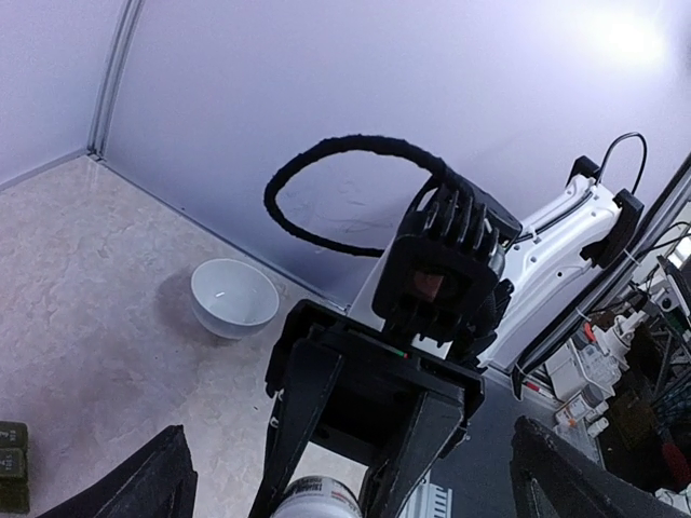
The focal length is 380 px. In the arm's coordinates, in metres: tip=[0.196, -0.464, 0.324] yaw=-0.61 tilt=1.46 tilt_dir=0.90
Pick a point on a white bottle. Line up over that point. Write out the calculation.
White bottle: pixel (313, 496)
Spot straight below the gripper: (309, 485)
Error right in the picture ≈ 0.001 m
Error up in the picture ≈ -0.004 m
Picture right, in the arm's axes = (cos(yaw), sin(yaw)) = (cos(-0.61), sin(-0.61)) = (0.820, -0.573)
Picture up, in the arm's axes = (-sin(yaw), cos(yaw)) = (0.573, 0.820)
Move = error right × picture right + error up × picture up = 0.001 × (0.820, -0.573) + (-0.004) × (0.573, 0.820) = (-0.001, -0.004) m
New position = tip + move = (0.196, -0.464) + (-0.001, -0.004) = (0.195, -0.468) m
Length of the move = √((-0.001)² + (-0.004)²) = 0.004 m
Already lined up (within 0.02 m)? 0.004 < 0.02, so yes
